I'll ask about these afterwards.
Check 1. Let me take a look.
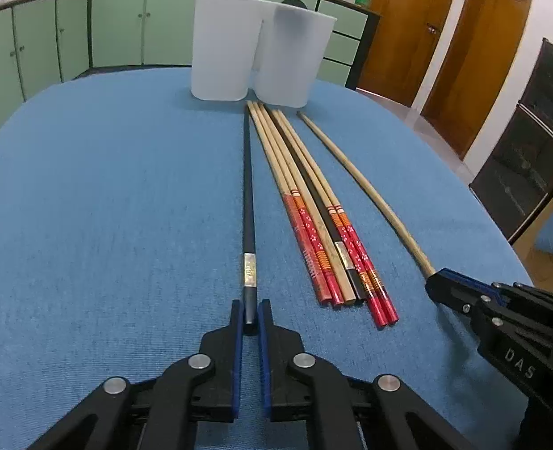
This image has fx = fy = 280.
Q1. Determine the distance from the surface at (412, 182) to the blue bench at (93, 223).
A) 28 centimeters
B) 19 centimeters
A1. A) 28 centimeters

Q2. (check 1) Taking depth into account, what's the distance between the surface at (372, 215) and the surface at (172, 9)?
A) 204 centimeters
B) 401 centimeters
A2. A) 204 centimeters

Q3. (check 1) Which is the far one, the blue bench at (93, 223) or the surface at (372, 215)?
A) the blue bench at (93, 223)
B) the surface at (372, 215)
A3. B) the surface at (372, 215)

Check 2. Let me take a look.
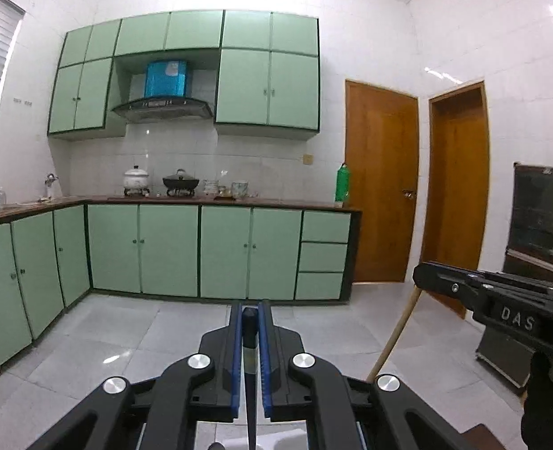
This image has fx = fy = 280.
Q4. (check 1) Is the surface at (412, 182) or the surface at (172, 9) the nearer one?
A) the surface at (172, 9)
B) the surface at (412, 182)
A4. B) the surface at (412, 182)

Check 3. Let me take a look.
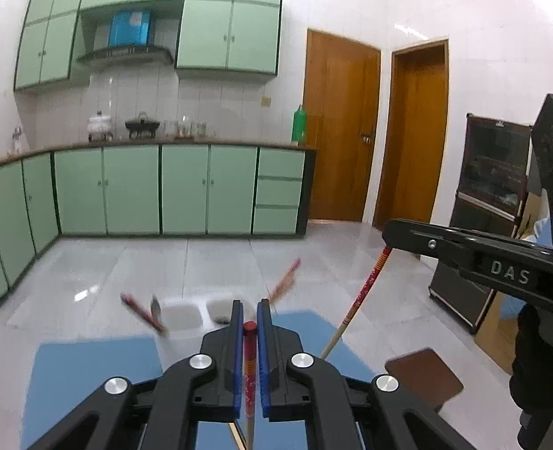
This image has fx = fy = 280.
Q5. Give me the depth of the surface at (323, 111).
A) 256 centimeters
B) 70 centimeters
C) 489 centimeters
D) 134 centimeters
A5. A) 256 centimeters

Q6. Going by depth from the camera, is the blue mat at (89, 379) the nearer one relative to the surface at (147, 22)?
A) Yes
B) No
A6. A) Yes

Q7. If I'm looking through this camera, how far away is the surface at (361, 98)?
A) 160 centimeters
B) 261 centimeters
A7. B) 261 centimeters

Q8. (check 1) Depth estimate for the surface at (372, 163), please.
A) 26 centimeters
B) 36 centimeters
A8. A) 26 centimeters

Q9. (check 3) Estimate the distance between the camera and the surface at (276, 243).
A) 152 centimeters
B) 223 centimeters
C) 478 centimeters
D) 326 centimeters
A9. B) 223 centimeters

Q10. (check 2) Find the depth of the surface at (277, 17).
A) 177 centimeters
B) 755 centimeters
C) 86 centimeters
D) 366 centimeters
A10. A) 177 centimeters

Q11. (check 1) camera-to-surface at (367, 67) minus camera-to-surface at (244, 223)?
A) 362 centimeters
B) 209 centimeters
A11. B) 209 centimeters

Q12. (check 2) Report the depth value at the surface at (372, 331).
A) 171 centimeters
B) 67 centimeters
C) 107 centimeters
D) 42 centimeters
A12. A) 171 centimeters

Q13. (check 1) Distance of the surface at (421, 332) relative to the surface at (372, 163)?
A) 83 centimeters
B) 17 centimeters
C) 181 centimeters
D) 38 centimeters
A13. B) 17 centimeters

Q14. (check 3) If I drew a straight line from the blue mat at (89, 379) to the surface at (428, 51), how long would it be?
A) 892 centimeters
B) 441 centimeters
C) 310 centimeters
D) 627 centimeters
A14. C) 310 centimeters

